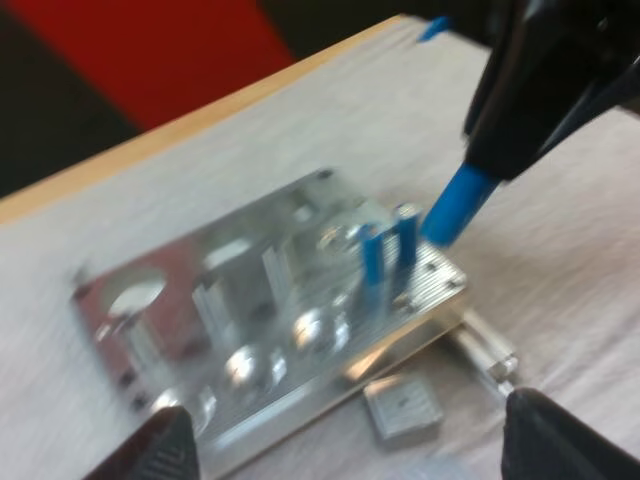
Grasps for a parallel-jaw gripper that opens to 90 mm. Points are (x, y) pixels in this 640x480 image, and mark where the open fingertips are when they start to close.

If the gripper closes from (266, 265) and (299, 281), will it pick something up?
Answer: Yes

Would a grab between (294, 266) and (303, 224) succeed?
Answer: No

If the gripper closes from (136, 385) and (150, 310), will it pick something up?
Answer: Yes

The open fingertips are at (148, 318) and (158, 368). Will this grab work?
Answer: Yes

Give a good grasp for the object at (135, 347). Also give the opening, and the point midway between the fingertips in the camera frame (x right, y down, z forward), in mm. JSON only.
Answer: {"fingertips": [[114, 359], [170, 329]], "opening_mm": 40, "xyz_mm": [-126, 62, 406]}

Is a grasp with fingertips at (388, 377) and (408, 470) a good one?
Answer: No

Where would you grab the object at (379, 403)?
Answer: [[366, 441], [448, 420]]

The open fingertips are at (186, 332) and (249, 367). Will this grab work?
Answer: No

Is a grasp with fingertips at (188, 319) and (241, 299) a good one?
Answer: Yes

